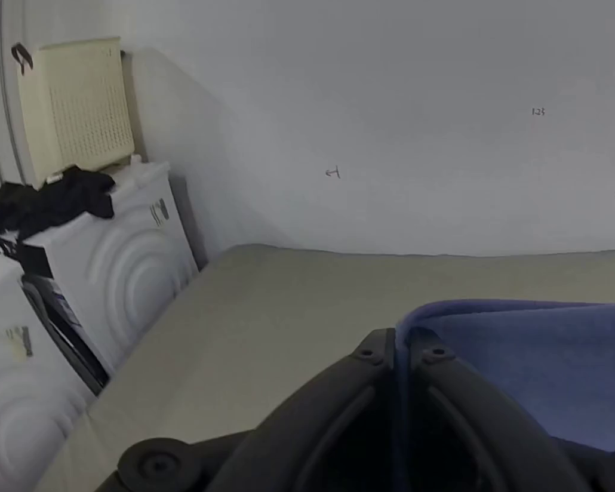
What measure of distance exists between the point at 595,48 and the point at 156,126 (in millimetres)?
1547

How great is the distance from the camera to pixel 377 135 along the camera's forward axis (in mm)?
955

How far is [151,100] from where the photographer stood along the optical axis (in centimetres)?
118.7

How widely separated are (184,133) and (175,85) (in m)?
0.182

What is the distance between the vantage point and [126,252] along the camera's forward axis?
1002mm

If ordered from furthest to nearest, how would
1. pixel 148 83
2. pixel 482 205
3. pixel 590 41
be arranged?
pixel 148 83 > pixel 482 205 > pixel 590 41

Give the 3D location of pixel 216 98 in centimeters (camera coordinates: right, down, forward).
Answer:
(-33.5, -48.2, 108.2)

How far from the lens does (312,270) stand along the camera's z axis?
42.50 inches

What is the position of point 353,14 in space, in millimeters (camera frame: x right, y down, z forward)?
(93, -642, 792)

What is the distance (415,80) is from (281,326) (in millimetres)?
761

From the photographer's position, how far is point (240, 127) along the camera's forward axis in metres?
1.106

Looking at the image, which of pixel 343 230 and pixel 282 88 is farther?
pixel 343 230

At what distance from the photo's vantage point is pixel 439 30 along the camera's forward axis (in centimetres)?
73.3

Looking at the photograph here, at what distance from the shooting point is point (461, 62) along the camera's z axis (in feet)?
2.478

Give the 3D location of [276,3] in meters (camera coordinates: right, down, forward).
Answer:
(-0.137, -0.705, 0.848)

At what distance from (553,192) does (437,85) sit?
0.501 meters

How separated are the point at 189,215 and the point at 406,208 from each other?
89.1 centimetres

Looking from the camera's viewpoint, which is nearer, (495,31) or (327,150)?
(495,31)

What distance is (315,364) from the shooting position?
75.1 cm

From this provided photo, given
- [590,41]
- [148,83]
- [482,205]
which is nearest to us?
[590,41]

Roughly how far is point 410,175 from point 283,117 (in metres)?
0.445

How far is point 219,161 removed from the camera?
1207 mm

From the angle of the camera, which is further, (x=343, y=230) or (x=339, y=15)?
(x=343, y=230)
